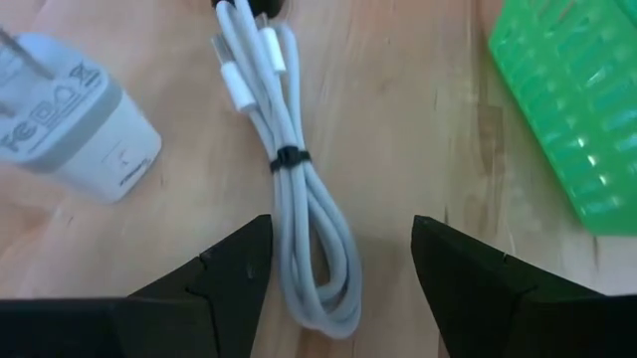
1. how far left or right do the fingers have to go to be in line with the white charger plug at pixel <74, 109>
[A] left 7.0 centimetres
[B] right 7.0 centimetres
[A] left 7.0 centimetres
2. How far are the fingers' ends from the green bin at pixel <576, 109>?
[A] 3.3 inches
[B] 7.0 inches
[A] 3.3 inches
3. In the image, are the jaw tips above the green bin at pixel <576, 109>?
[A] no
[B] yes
[A] no
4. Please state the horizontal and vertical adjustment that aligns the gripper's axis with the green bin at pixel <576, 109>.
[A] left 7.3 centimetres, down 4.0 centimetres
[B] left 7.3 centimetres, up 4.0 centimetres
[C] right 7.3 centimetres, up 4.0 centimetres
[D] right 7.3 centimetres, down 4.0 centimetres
[C] right 7.3 centimetres, up 4.0 centimetres
